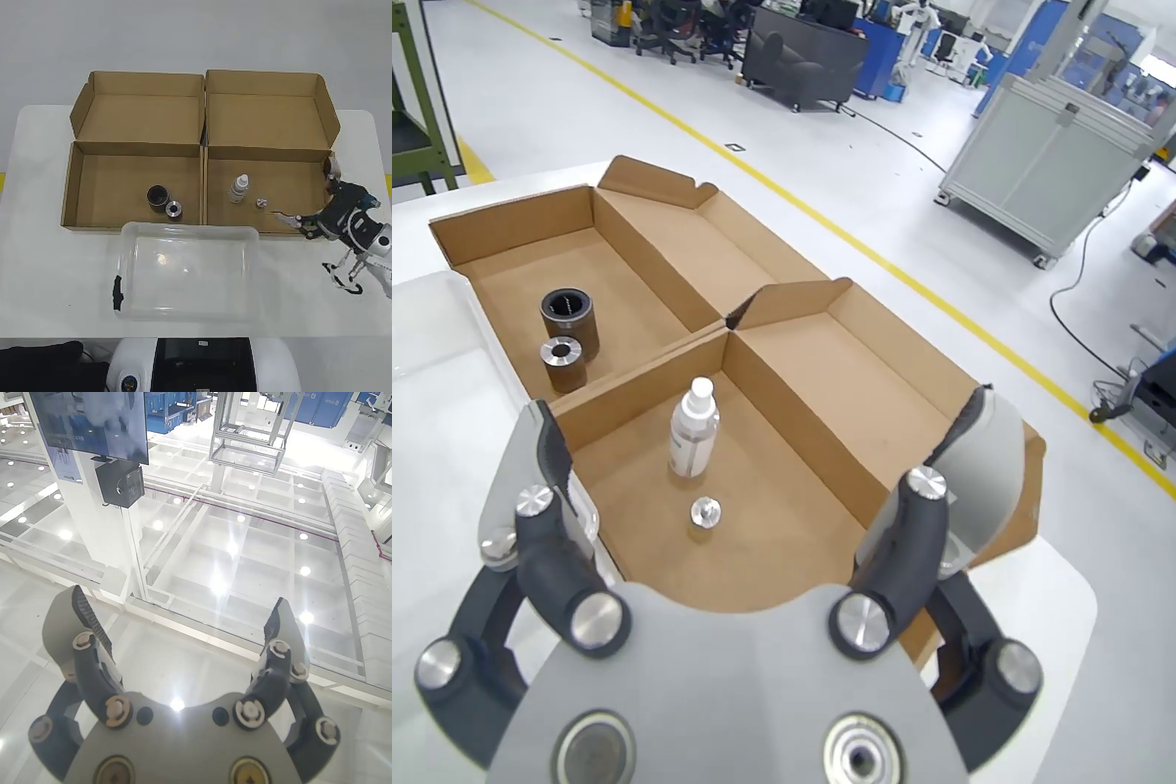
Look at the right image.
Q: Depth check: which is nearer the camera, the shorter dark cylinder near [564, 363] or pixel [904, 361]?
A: That's the shorter dark cylinder near [564, 363].
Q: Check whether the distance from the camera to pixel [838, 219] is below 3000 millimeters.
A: yes
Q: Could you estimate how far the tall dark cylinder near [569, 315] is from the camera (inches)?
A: Maybe 13.1 inches.
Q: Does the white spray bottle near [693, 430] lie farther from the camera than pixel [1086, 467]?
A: no
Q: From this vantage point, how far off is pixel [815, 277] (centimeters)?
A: Maybe 56.3 centimeters.
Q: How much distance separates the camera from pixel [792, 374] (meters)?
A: It's roughly 0.381 meters from the lens.
